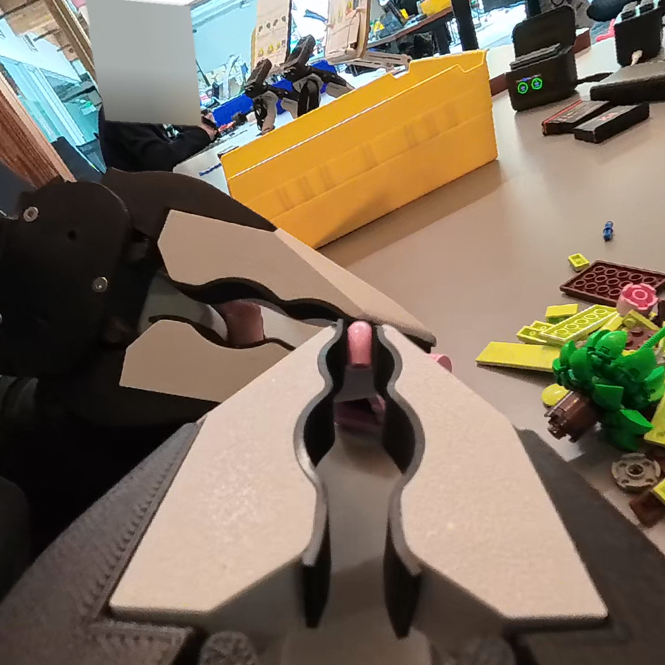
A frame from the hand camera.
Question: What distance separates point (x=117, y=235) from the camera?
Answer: I'd say 18.5 centimetres.

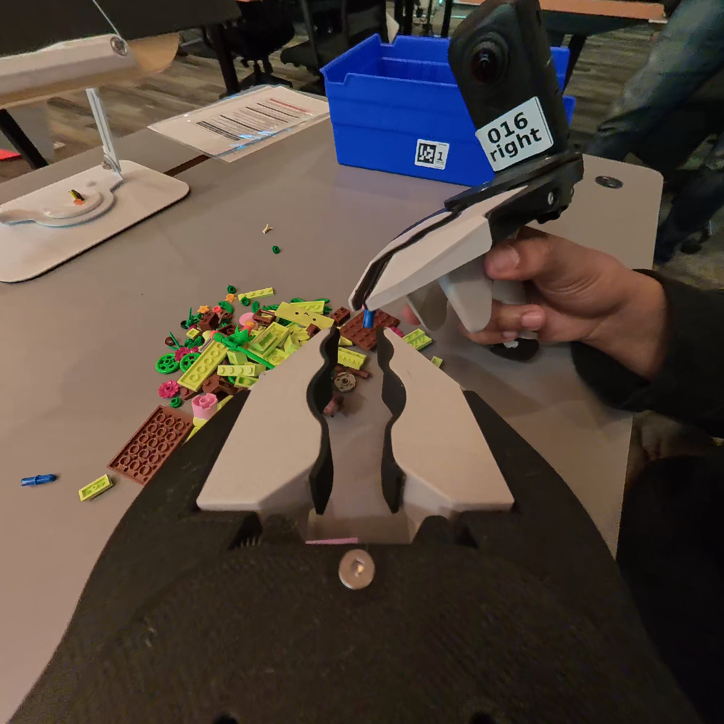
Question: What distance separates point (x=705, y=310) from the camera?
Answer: I'd say 18.6 centimetres.

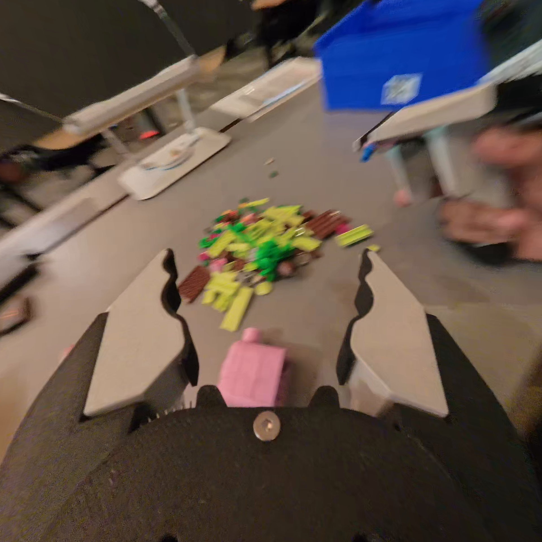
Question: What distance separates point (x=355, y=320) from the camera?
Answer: I'd say 8.9 centimetres.

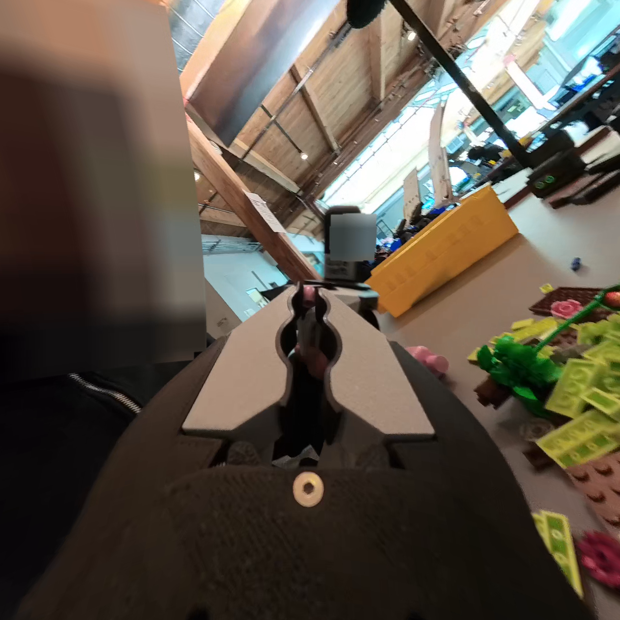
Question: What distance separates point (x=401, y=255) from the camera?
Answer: I'd say 51.7 centimetres.

